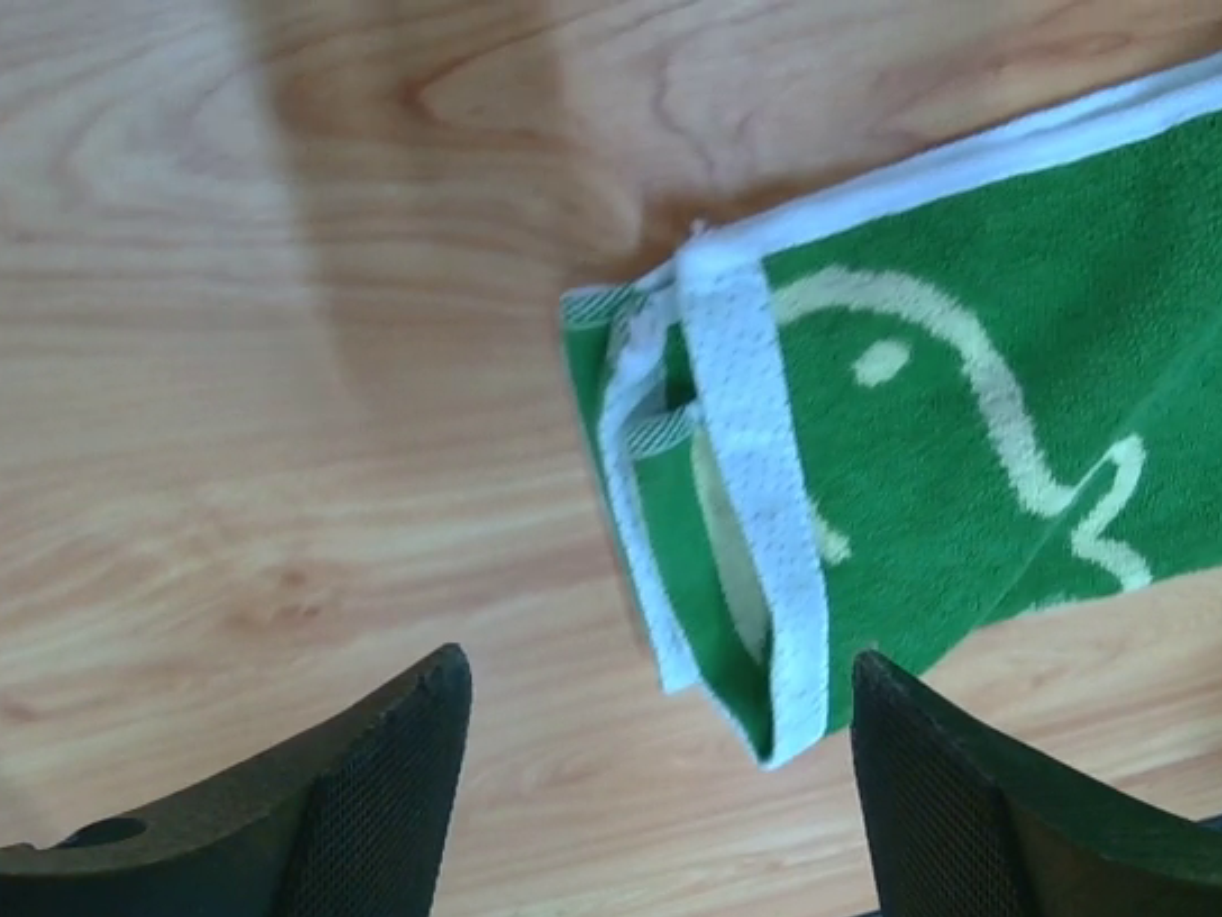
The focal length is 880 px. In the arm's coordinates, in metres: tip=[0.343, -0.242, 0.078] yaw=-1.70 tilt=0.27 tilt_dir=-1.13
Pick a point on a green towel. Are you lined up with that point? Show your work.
Green towel: pixel (1041, 365)
Where the gripper would land: (605, 491)
Error right in the picture ~ 0.091 m
Error up in the picture ~ 0.024 m
Picture right, in the arm's axes = (cos(yaw), sin(yaw)) = (cos(-1.70), sin(-1.70)) = (-0.129, -0.992)
Picture up, in the arm's axes = (-sin(yaw), cos(yaw)) = (0.992, -0.129)
Move = error right * picture right + error up * picture up = 0.091 * (-0.129, -0.992) + 0.024 * (0.992, -0.129) = (0.012, -0.093) m
New position = tip + move = (0.343, -0.242) + (0.012, -0.093) = (0.355, -0.335) m
Distance to move = sqrt(0.012**2 + (-0.093)**2) = 0.094 m
Lined up (within 0.02 m)? 0.094 >= 0.02, so no
